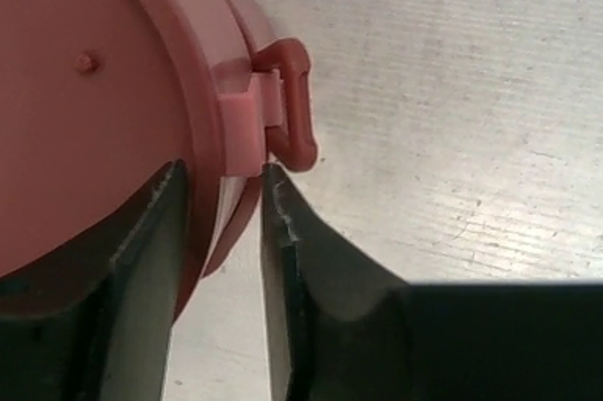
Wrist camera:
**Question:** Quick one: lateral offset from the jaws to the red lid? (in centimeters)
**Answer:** Left: 4.7 cm

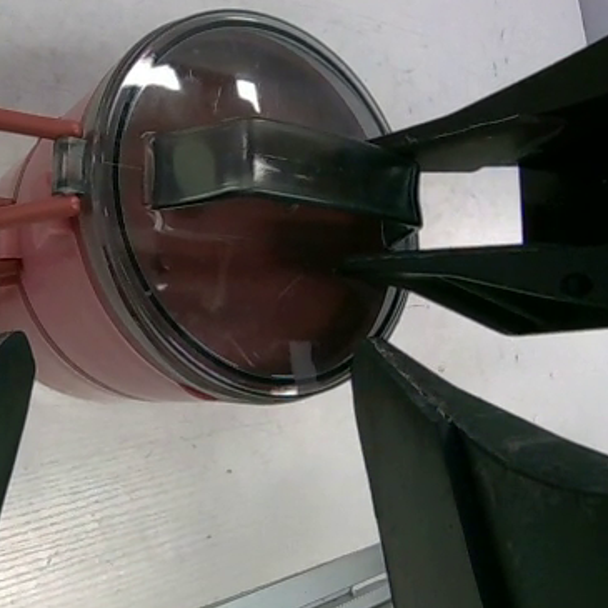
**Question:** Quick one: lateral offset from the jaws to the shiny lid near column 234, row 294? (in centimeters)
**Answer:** Right: 1.2 cm

